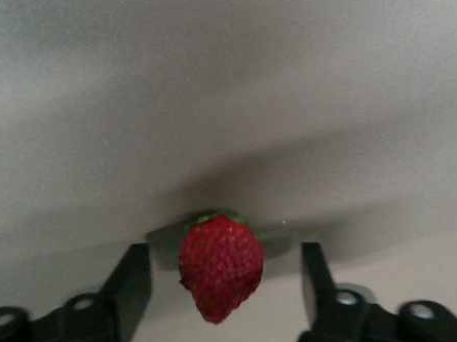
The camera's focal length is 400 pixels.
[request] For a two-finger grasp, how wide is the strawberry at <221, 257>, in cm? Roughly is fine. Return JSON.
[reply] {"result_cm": 3}
